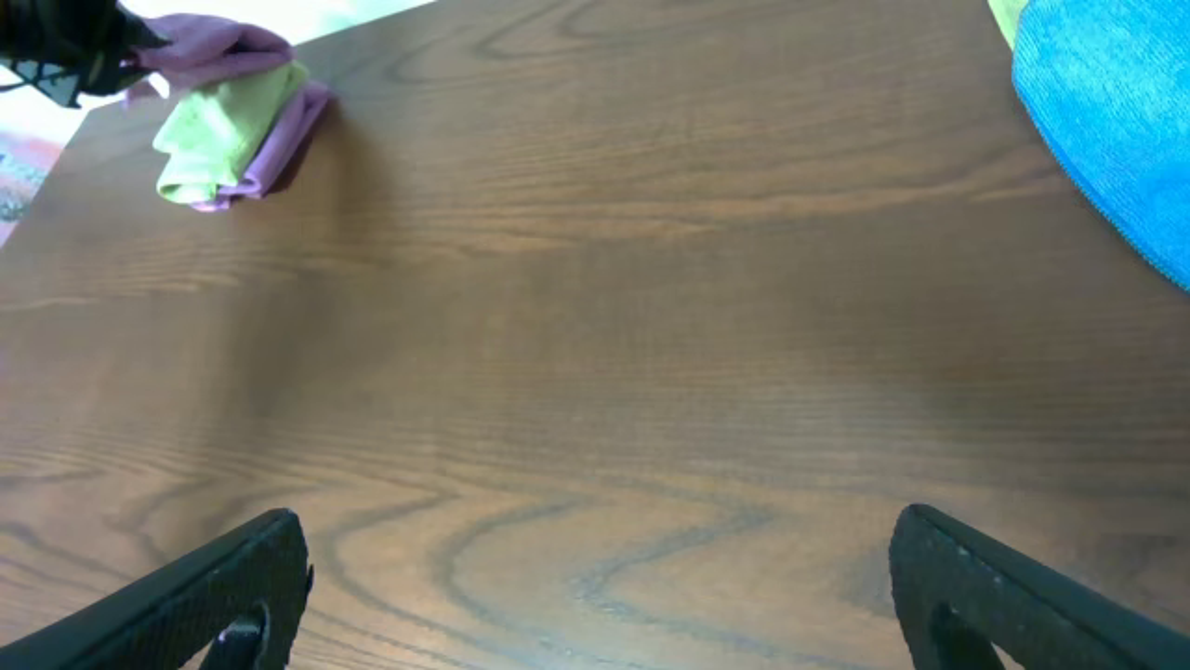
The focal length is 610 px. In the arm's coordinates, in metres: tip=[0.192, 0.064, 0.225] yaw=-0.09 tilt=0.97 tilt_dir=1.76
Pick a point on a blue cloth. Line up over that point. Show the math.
Blue cloth: pixel (1101, 58)
Going straight down, the gripper lands at: (773, 622)
Error right in the image ≈ 0.215 m
Error up in the image ≈ 0.279 m
Image right, in the arm's axes = (cos(yaw), sin(yaw)) = (cos(-0.09), sin(-0.09)) = (0.996, -0.090)
Image up, in the arm's axes = (-sin(yaw), cos(yaw)) = (0.090, 0.996)
Move = error right × image right + error up × image up = 0.215 × (0.996, -0.090) + 0.279 × (0.090, 0.996) = (0.239, 0.259) m
Target = tip + move = (0.192, 0.064) + (0.239, 0.259) = (0.431, 0.323) m
Distance to move = √(0.239² + 0.259²) = 0.352 m
Lined up before moving (within 0.02 m)? 0.352 ≥ 0.02, so no
